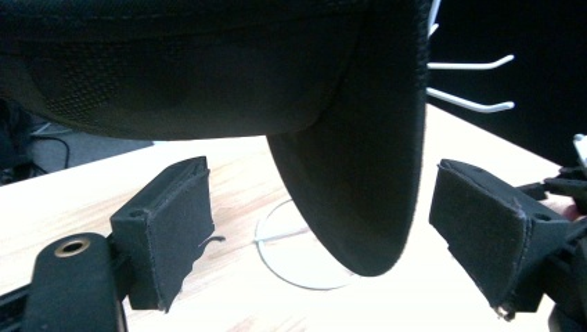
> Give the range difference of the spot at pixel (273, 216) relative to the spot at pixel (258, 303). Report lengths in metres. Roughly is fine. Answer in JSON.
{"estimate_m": 0.09}
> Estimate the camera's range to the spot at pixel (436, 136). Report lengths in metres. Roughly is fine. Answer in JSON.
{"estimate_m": 0.54}
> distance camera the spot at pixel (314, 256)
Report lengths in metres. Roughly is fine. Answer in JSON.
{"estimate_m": 0.32}
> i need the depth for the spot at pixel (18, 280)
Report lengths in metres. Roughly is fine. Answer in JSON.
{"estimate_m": 0.29}
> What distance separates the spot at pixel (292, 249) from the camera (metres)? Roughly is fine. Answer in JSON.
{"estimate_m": 0.33}
